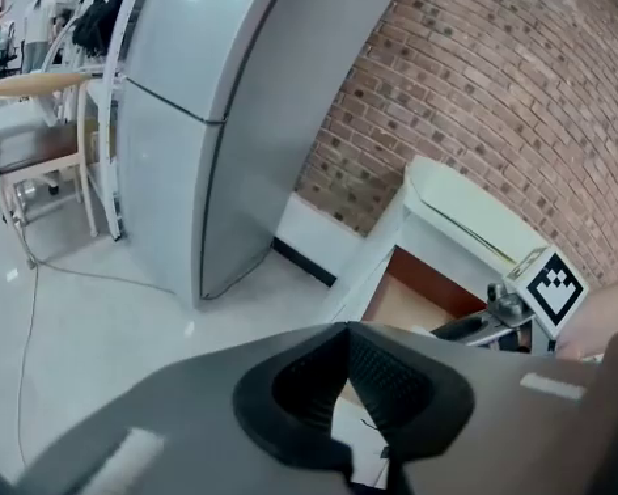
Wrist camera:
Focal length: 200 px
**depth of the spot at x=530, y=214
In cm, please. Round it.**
I'd say 53 cm.

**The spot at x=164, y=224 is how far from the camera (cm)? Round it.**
About 54 cm from the camera.

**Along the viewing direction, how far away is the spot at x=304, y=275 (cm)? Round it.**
Maybe 112 cm.

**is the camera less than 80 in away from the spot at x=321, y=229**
yes

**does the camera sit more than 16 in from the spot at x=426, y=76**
yes

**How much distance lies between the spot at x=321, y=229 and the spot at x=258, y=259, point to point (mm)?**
Best guess: 373 mm.

